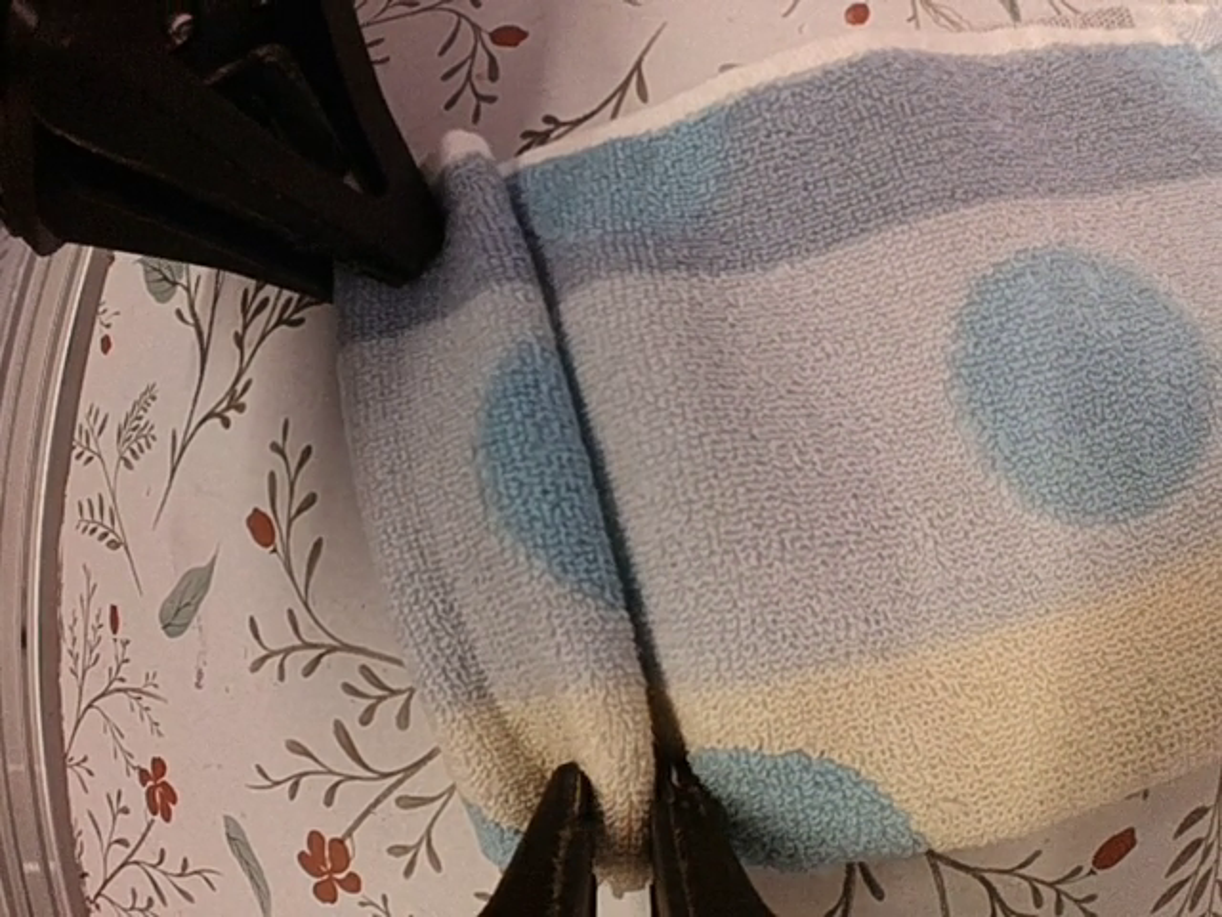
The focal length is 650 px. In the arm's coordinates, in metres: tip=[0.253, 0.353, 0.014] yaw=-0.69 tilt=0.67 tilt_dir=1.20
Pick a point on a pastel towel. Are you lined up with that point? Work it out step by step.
Pastel towel: pixel (787, 409)
Where the gripper would land if lowered straight down: (622, 787)
Error right in the image ≈ 0.028 m
Error up in the image ≈ 0.058 m
Image right, in the arm's axes = (cos(yaw), sin(yaw)) = (cos(-0.69), sin(-0.69)) = (0.771, -0.637)
Image up, in the arm's axes = (-sin(yaw), cos(yaw)) = (0.637, 0.771)
Move = error right × image right + error up × image up = 0.028 × (0.771, -0.637) + 0.058 × (0.637, 0.771) = (0.059, 0.027) m
Goal = tip + move = (0.253, 0.353) + (0.059, 0.027) = (0.312, 0.380) m
Distance to move = √(0.059² + 0.027²) = 0.065 m
Lined up (within 0.02 m)? 0.065 ≥ 0.02, so no
